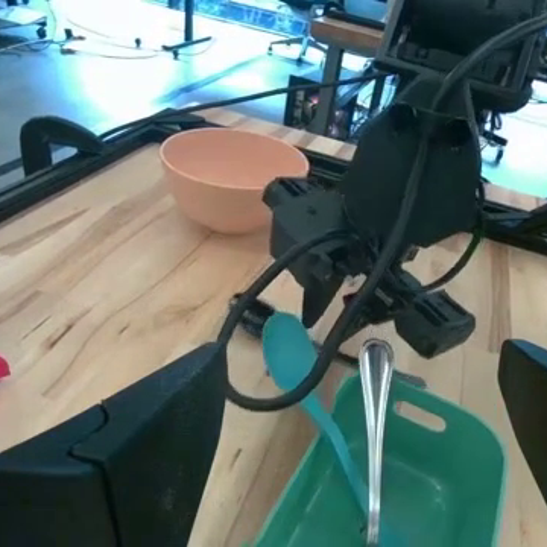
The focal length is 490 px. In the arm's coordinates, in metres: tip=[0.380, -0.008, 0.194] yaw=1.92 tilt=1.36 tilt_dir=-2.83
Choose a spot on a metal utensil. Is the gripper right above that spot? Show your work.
Metal utensil: at (373, 411)
Where the gripper would land: below the image
Gap right in the image ≈ 0.043 m
Gap up in the image ≈ 0.123 m
Image right, in the arm's axes = (cos(yaw), sin(yaw)) = (cos(1.92), sin(1.92)) = (-0.342, 0.940)
Image up, in the arm's axes = (-sin(yaw), cos(yaw)) = (-0.940, -0.342)
Move = gap right × image right + gap up × image up = 0.043 × (-0.342, 0.940) + 0.123 × (-0.940, -0.342) = (-0.130, -0.002) m
New position = tip + move = (0.380, -0.008) + (-0.130, -0.002) = (0.250, -0.010) m
Distance to move = √((-0.130)² + (-0.002)²) = 0.130 m
Lined up (within 0.02 m)? 0.130 ≥ 0.02, so no
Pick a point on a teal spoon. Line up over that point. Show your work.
Teal spoon: at (292, 357)
Where the gripper would land: below the image
Gap right in the image ≈ -0.008 m
Gap up in the image ≈ 0.151 m
Image right, in the arm's axes = (cos(yaw), sin(yaw)) = (cos(1.92), sin(1.92)) = (-0.342, 0.940)
Image up, in the arm's axes = (-sin(yaw), cos(yaw)) = (-0.940, -0.342)
Move = gap right × image right + gap up × image up = -0.008 × (-0.342, 0.940) + 0.151 × (-0.940, -0.342) = (-0.139, -0.059) m
New position = tip + move = (0.380, -0.008) + (-0.139, -0.059) = (0.241, -0.067) m
Distance to move = √((-0.139)² + (-0.059)²) = 0.151 m
Lined up already (within 0.02 m)? 0.151 ≥ 0.02, so no
